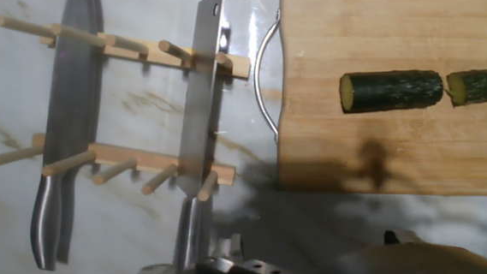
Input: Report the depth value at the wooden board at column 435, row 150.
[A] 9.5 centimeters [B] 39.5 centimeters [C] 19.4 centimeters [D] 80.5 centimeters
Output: B
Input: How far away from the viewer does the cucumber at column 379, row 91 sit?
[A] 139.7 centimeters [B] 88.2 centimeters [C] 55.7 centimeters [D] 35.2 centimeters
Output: D
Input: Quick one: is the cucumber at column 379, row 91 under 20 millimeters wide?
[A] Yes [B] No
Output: B
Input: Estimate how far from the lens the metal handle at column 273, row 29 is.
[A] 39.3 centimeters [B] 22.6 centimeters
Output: A
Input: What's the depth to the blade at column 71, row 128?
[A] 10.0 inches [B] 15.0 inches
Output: B
